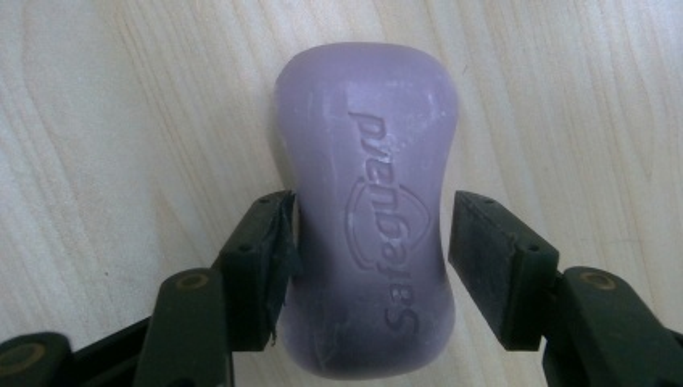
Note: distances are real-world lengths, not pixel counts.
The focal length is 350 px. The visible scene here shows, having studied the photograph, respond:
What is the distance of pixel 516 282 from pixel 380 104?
5.1 centimetres

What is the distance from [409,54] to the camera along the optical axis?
8.1 centimetres

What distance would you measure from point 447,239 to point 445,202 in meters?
0.020

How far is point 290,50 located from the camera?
0.371ft

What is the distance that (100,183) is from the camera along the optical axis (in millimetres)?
106

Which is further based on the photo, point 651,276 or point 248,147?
point 651,276

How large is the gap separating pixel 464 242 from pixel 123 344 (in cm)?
7.8

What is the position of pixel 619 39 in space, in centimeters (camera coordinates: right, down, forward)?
(10.8, -6.0, 13.5)

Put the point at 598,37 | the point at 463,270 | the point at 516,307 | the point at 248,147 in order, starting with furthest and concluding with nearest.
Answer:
the point at 598,37 > the point at 248,147 > the point at 463,270 > the point at 516,307

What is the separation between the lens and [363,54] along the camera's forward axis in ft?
0.300

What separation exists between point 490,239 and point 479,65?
7.5 cm

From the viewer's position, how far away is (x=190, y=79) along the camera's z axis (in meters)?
0.108

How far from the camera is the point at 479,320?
136 millimetres

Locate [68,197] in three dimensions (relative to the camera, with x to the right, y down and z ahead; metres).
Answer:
(-0.082, 0.001, 0.105)

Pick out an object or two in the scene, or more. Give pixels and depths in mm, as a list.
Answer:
- purple soap bar [366, 218]: 82 mm

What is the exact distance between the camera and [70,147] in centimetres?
10.4

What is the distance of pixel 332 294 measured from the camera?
7.9 centimetres

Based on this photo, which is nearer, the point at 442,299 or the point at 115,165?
the point at 442,299
